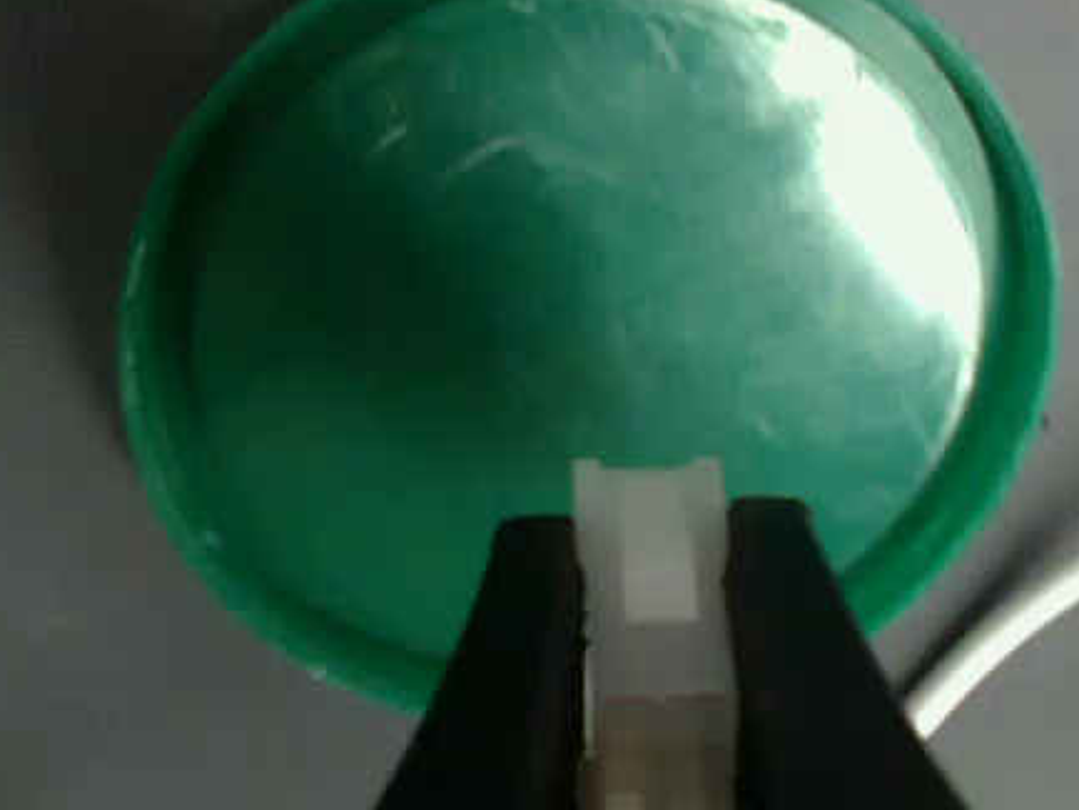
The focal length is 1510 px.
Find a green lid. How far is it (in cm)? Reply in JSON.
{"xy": [556, 285], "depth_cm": 14.2}
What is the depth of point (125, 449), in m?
0.15
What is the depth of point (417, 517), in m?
0.15
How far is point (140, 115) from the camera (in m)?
0.14
